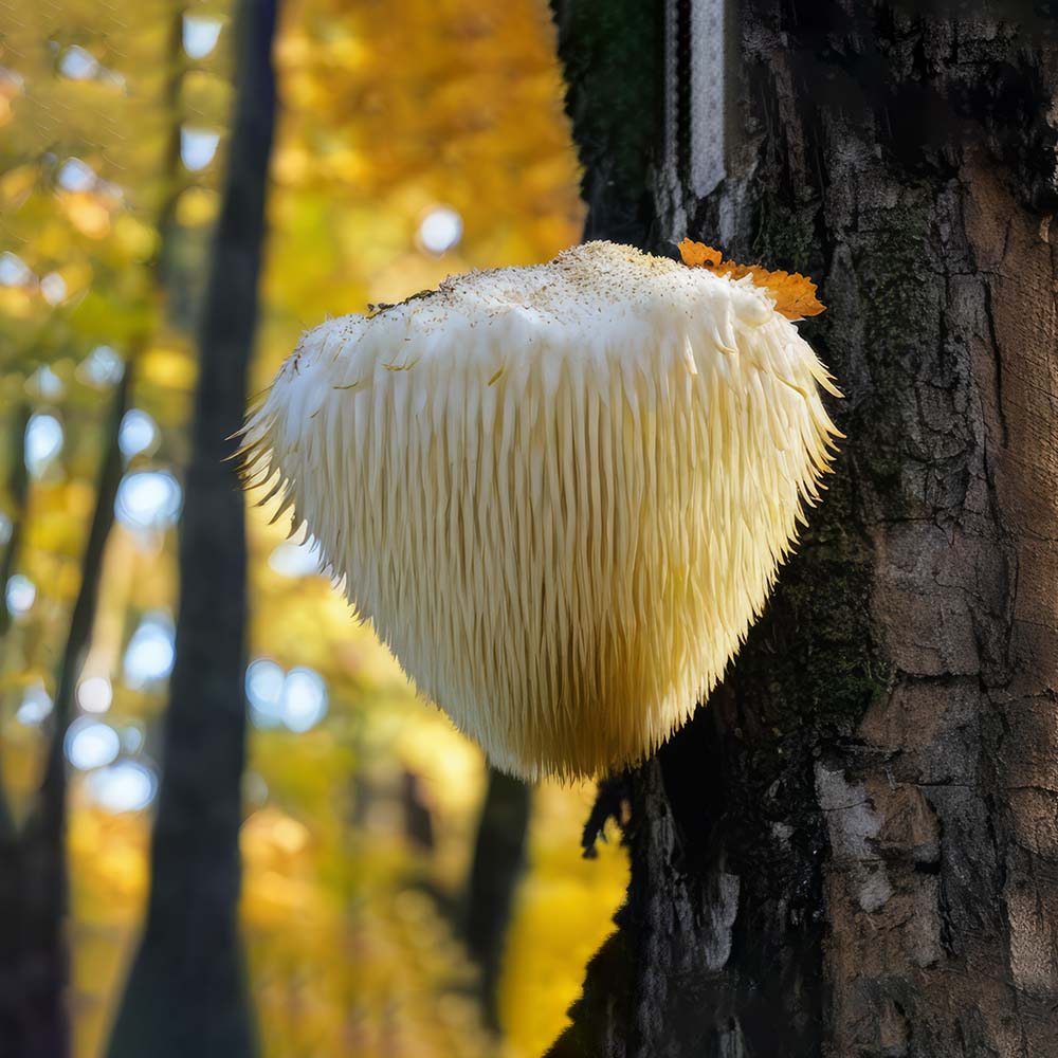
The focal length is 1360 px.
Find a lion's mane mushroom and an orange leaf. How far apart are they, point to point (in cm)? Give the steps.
Lion's mane mushroom: at (552, 488), depth ≈ 40.5 cm
Orange leaf: at (776, 283), depth ≈ 45.0 cm
Difference across the image ≈ 10.2 cm
Depth difference = 45.0 - 40.5 = 4.5 cm
Total distance = √(difference across the image² + depth difference²) = √(10.2² + 4.5²) = 11.1 cm
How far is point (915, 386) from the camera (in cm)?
49.1
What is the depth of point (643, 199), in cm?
58.8
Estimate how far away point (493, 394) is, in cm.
39.3
